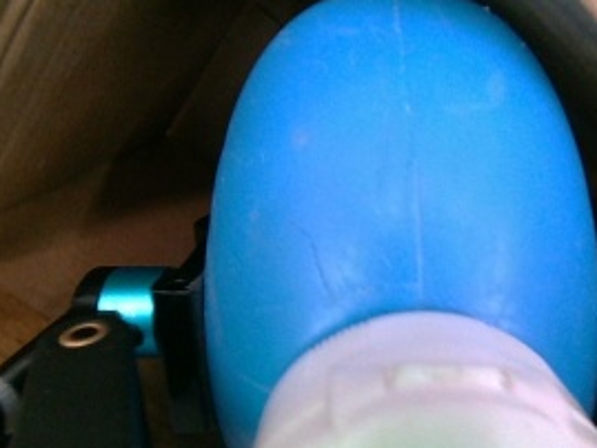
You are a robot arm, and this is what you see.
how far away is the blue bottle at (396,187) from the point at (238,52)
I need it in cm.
15.6 cm
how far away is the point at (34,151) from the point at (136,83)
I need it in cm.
4.3 cm
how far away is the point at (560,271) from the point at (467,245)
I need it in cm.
1.6 cm
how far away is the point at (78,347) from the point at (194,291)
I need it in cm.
1.9 cm
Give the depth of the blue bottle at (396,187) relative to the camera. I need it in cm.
6.7 cm
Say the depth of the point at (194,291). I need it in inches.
3.3 in
